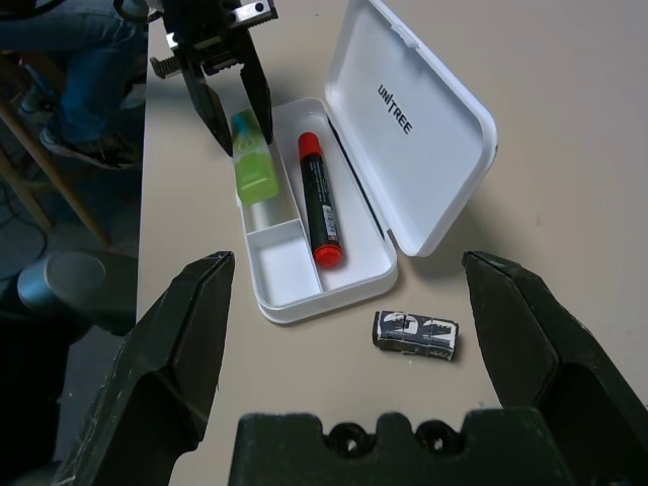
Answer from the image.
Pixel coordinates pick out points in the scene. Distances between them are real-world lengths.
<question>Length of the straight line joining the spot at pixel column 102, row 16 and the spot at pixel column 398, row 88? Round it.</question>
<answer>94 cm.</answer>
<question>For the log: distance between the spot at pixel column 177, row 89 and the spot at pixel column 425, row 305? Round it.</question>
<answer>34 cm.</answer>
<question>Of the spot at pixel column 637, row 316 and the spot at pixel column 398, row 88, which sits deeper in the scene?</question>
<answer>The spot at pixel column 398, row 88.</answer>
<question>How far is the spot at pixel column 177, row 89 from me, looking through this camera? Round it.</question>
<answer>41 cm.</answer>
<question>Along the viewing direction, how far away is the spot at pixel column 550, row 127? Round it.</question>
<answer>29 cm.</answer>
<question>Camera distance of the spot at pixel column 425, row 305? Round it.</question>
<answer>21 cm.</answer>
